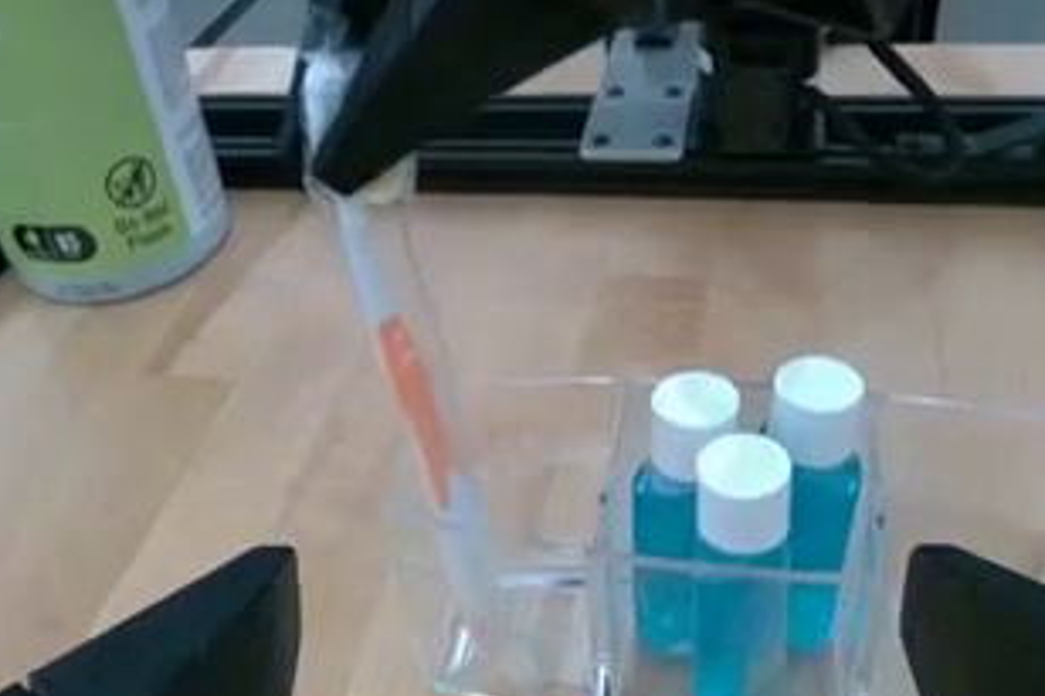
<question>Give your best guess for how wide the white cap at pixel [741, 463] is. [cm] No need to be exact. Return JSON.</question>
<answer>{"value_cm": 2}</answer>
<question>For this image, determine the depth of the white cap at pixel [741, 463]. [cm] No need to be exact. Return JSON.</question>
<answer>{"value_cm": 26}</answer>
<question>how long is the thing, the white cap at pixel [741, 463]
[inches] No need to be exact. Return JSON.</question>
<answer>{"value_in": 1}</answer>
